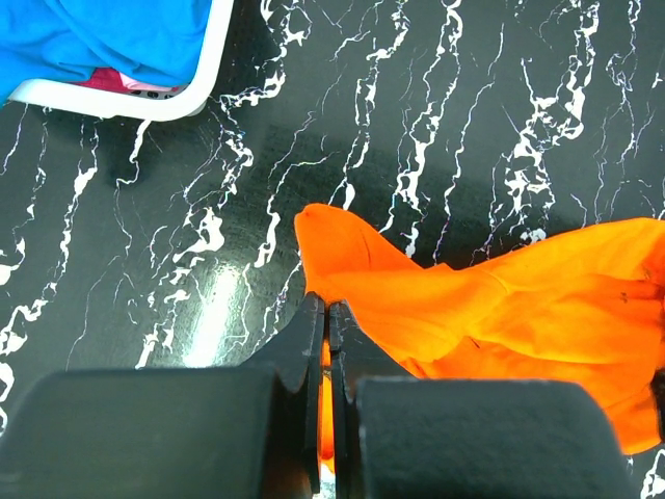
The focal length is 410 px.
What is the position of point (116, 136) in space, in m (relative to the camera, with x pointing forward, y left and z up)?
(0.366, 0.198, 0.106)

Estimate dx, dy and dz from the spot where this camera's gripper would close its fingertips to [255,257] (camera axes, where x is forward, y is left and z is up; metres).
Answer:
(0.219, 0.070, 0.016)

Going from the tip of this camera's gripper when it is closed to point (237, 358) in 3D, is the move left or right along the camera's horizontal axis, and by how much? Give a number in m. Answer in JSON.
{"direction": "left", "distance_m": 0.085}

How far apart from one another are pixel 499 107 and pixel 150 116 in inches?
12.04

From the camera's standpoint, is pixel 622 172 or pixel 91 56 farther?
pixel 622 172

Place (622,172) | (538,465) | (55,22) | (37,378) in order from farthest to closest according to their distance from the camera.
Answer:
(622,172) → (37,378) → (55,22) → (538,465)

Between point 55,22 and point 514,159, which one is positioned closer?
point 55,22

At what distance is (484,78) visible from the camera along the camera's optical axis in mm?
383

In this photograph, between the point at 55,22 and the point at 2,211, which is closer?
the point at 55,22

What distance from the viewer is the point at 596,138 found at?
0.385 m

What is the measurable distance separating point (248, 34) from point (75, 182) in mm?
209

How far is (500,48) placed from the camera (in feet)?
1.262

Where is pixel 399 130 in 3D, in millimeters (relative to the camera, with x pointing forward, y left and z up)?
(378, -61, 115)

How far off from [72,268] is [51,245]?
2.8 cm

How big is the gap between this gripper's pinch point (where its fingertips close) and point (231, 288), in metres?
0.235

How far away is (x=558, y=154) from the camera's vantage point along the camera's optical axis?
383mm

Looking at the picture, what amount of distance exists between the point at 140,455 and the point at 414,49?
0.418 meters

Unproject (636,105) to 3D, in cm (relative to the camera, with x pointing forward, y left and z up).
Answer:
(38.8, -29.3, 14.3)

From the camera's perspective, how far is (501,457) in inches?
1.18

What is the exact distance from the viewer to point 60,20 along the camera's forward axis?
27.0cm

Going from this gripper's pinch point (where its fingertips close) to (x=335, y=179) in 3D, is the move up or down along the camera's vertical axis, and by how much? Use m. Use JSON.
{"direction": "up", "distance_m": 0.087}

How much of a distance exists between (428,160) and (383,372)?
0.326 metres

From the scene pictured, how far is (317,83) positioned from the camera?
1.234 ft

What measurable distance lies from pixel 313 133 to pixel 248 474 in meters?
0.364

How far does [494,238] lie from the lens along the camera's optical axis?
378 millimetres

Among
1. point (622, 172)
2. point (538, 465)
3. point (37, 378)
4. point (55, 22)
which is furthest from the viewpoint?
point (622, 172)

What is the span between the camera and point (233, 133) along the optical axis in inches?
14.61
